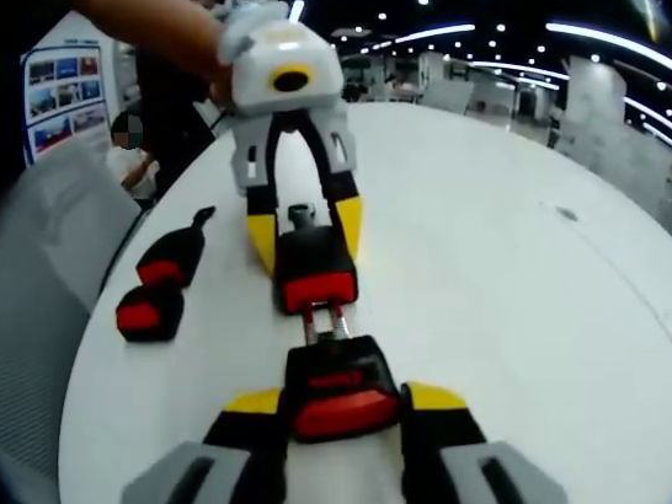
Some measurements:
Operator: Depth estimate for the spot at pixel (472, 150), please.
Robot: Approximately 49.4 centimeters
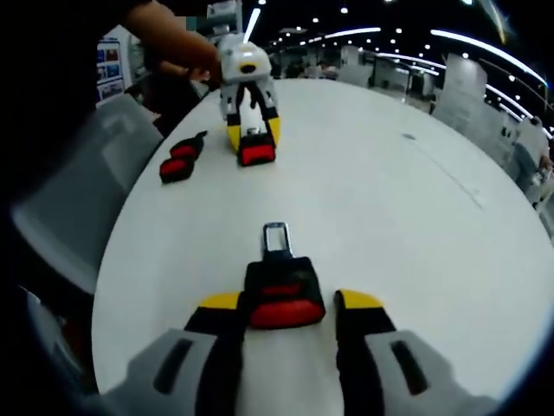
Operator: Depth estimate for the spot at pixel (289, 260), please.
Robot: Approximately 12.3 centimeters
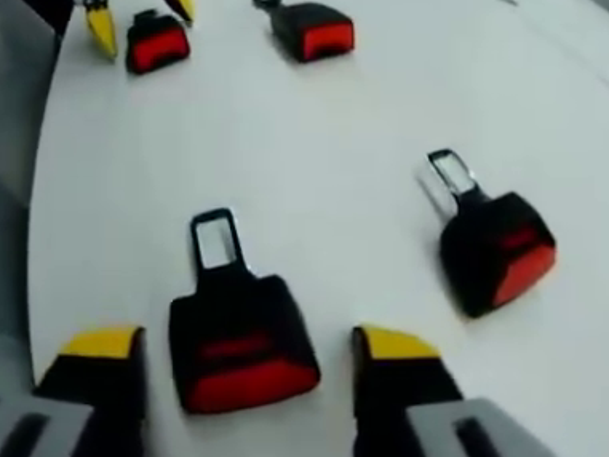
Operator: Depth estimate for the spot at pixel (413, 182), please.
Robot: Approximately 17.5 centimeters
